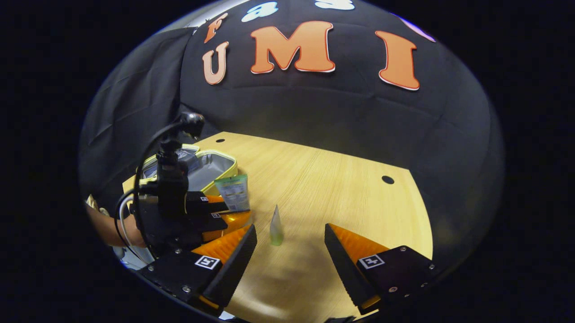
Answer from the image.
The estimated depth of the spot at pixel x=295, y=162 from the camera is 54 cm.
The estimated distance from the spot at pixel x=195, y=111 to the spot at pixel x=364, y=148 is 103 cm.
Seen from the camera, the spot at pixel x=285, y=177 lies at a depth of 46 cm.
Comparing the spot at pixel x=293, y=126 and the spot at pixel x=250, y=196, the smaller distance from the camera belongs to the spot at pixel x=250, y=196.
The distance from the camera to the spot at pixel x=364, y=148 is 53 cm.
Of the spot at pixel x=352, y=123 and the spot at pixel x=195, y=111, the lower depth value goes to the spot at pixel x=352, y=123.
From the spot at pixel x=352, y=123 to the spot at pixel x=285, y=177 it is 33 cm.
